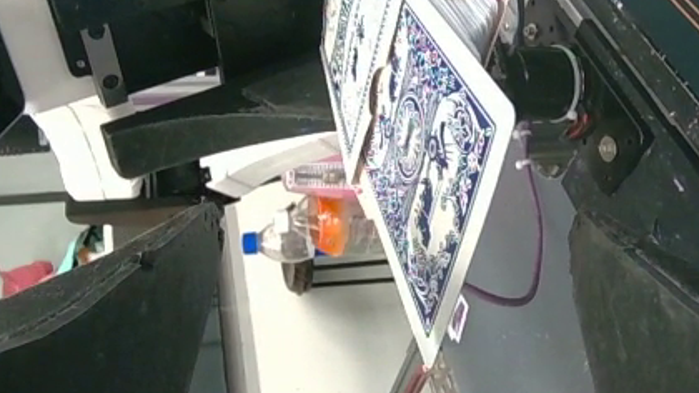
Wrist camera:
**Question:** how much further does the gripper need to advance to be level with the card near (x=443, y=120)
I need it in millimeters. Return JSON.
**Answer:** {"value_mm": 15}

**Question:** What's the lateral misalignment of the card near (x=443, y=120) relative to the jaws (millimeters)? Return JSON. Use signs: + is right.
**Answer:** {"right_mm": 11}

